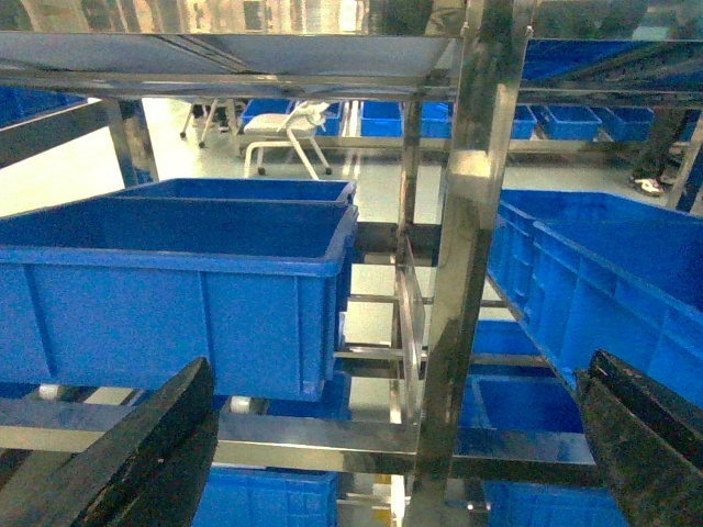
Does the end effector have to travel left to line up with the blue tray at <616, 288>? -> No.
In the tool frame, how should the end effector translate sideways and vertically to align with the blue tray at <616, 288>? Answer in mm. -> 254 mm right, 174 mm down.
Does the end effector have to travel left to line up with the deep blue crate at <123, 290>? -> Yes.
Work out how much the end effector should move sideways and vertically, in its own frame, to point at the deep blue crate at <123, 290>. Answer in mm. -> 254 mm left, 182 mm down.
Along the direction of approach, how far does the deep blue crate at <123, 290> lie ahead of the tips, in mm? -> 314 mm.
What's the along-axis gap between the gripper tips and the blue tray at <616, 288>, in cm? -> 30.3 cm.
